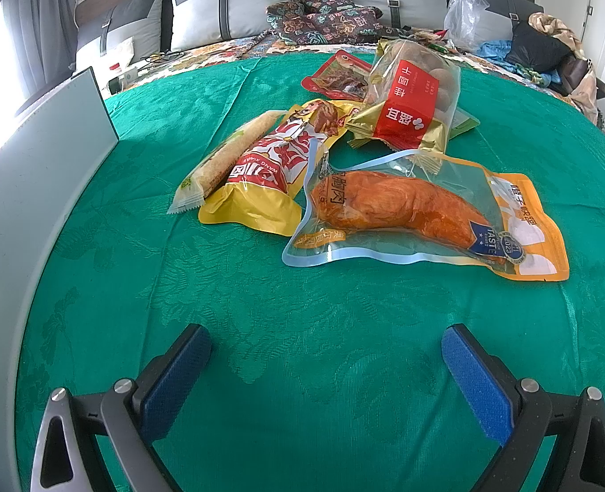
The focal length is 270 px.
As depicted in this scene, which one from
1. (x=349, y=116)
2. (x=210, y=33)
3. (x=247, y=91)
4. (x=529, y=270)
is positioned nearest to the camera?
(x=529, y=270)

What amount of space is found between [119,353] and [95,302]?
1.60 inches

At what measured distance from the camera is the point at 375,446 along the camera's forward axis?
0.082 m

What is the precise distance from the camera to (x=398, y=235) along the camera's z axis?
13.2 centimetres

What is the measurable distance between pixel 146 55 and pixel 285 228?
1.301 metres

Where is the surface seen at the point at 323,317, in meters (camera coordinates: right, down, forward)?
(0.009, 0.032, 0.117)

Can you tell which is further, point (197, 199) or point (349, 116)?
point (349, 116)

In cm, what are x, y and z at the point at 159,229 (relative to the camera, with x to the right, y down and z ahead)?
(-9.1, -1.0, 15.6)

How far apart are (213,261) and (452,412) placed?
0.135m

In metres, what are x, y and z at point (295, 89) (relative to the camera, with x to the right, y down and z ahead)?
(-0.011, -0.172, 0.266)

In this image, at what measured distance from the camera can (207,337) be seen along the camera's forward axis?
0.109 meters

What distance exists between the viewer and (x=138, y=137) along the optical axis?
0.783 ft

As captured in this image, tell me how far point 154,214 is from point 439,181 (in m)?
0.184

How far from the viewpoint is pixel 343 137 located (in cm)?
19.5

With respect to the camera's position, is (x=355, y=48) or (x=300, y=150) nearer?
(x=300, y=150)

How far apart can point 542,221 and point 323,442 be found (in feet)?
0.606

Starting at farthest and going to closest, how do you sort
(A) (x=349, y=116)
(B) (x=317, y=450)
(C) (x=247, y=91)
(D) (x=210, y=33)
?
1. (D) (x=210, y=33)
2. (C) (x=247, y=91)
3. (A) (x=349, y=116)
4. (B) (x=317, y=450)

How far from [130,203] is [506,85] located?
573 mm

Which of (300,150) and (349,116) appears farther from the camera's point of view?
(349,116)

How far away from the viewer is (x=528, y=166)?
176mm

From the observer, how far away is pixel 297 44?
26.47 inches

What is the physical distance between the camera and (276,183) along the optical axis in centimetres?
14.4

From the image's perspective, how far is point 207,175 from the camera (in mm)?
147
